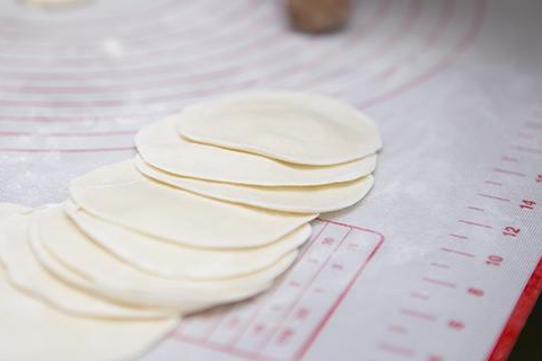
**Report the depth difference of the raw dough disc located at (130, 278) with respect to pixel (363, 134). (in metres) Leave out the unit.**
-0.105

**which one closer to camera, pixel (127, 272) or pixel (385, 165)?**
pixel (127, 272)

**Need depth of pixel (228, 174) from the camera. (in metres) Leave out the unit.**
0.509

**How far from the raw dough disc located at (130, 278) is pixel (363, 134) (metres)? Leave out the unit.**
0.153

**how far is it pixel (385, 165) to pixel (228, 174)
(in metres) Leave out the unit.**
0.076

